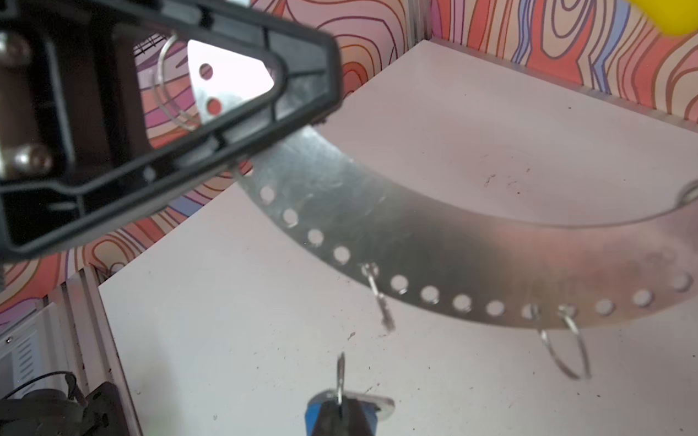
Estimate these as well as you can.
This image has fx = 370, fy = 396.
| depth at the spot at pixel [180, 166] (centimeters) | 8 |
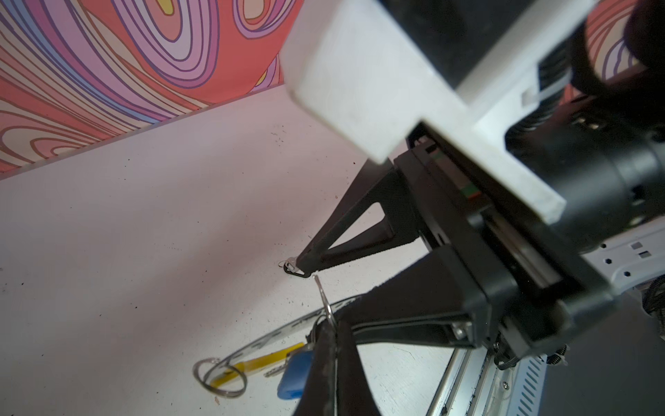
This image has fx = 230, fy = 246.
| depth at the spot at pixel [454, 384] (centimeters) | 35 |
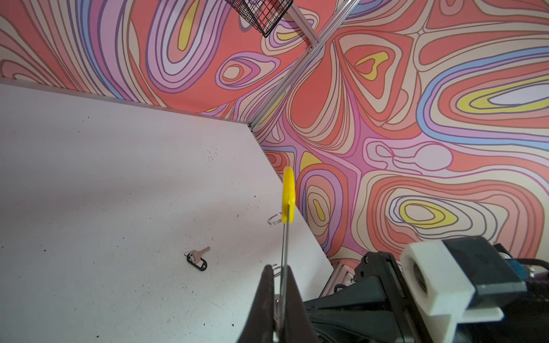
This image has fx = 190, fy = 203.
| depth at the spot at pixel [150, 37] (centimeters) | 48 |
